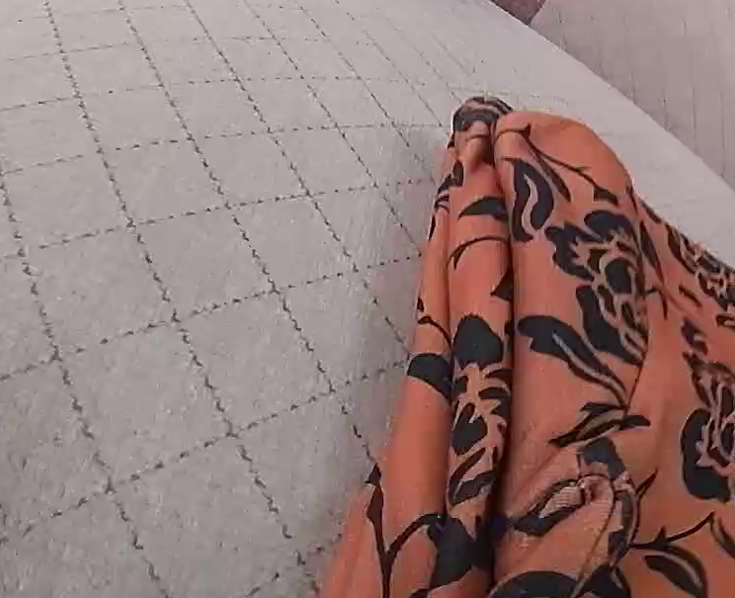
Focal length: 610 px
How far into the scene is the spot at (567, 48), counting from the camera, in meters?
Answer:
The spot at (567, 48) sits about 0.595 meters away.
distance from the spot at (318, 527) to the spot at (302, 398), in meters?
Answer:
Around 0.040 meters.
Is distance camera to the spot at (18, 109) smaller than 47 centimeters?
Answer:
Yes
